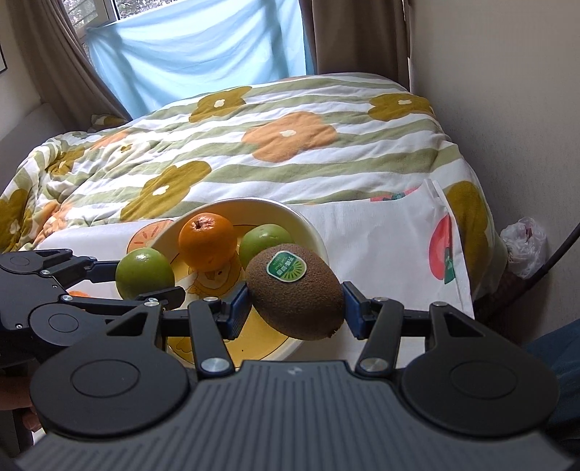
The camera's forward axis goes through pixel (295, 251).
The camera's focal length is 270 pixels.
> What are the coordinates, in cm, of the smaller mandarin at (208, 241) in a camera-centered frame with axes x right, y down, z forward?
(-7.9, 1.6, 24.4)
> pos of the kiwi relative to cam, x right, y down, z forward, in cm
(0.5, 3.8, 11.6)
